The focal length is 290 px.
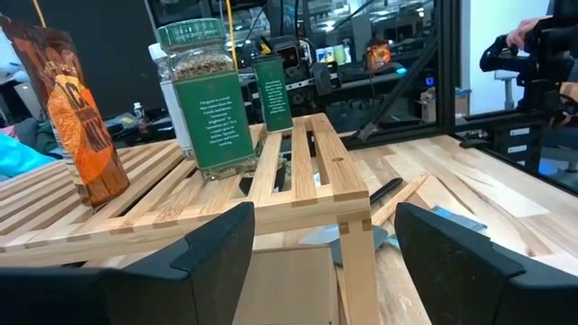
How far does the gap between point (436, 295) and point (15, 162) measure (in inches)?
56.29

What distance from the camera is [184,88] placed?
20.0cm

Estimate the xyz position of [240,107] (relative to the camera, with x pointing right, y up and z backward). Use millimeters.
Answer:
(-38, 43, -217)

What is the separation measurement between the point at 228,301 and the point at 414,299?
274mm

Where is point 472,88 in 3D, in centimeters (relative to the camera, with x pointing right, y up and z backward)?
(177.1, 75.8, -283.4)

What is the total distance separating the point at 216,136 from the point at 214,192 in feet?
0.140

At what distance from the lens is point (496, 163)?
0.511 meters

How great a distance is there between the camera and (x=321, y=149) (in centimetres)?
24.7

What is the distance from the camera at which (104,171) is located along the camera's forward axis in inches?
8.83

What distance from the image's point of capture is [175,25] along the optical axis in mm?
200

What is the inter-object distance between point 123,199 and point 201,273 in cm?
18.8

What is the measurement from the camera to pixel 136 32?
2.296m

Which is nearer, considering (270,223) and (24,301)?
(24,301)

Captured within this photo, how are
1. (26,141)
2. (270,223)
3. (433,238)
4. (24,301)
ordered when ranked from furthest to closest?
(26,141)
(270,223)
(433,238)
(24,301)

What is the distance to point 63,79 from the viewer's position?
20.5 cm

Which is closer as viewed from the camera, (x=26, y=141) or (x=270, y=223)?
(x=270, y=223)

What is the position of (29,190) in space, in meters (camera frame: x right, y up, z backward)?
(-0.261, -0.025, -0.287)

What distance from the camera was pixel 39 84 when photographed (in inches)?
7.45

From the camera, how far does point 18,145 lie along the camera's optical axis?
107.6cm

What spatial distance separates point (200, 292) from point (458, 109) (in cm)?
297.9

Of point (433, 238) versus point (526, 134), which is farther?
point (526, 134)

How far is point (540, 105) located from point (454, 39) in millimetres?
276

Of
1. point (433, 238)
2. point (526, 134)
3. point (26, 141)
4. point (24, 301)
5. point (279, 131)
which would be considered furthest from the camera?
point (26, 141)
